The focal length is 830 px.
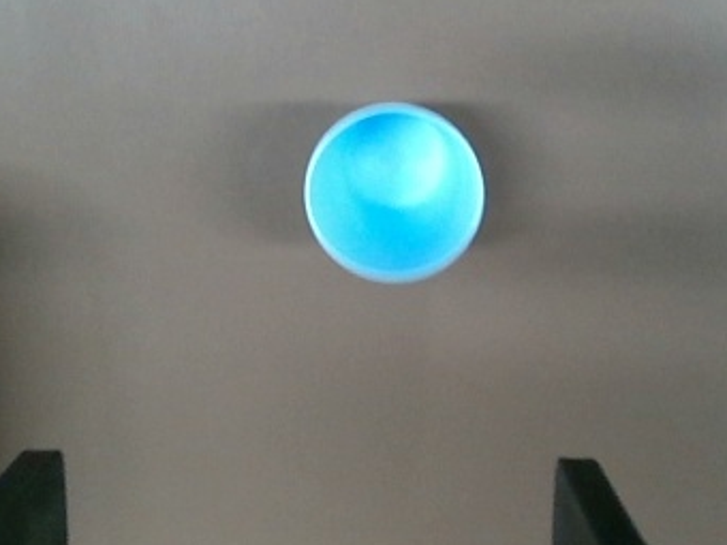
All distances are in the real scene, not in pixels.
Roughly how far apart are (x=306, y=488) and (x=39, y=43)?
0.29m

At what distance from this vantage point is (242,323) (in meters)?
0.47

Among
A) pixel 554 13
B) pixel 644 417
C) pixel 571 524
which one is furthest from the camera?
pixel 644 417

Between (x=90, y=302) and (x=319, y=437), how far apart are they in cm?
15.0

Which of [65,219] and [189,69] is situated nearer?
[189,69]

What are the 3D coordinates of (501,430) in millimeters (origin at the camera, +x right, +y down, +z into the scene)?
(78, 89, 481)

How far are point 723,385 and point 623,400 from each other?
56 mm

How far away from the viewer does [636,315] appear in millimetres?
456

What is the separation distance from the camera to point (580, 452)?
48.4 centimetres

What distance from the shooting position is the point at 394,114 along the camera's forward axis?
405 millimetres

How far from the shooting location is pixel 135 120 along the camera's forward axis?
433 mm

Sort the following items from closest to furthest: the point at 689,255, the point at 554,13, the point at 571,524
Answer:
the point at 571,524 < the point at 554,13 < the point at 689,255

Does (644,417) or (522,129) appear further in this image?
(644,417)

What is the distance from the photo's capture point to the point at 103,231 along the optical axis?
45.4 centimetres

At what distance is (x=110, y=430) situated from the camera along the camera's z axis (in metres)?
0.49

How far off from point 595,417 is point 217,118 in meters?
0.27

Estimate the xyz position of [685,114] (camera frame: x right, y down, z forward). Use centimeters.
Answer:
(16.6, -8.2, 41.9)

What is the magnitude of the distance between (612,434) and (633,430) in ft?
0.04

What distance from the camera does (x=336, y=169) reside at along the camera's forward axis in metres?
0.41

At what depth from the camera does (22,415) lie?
49.2 cm

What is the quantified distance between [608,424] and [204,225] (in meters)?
0.25

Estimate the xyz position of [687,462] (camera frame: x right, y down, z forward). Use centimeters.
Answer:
(18.4, 10.7, 48.3)
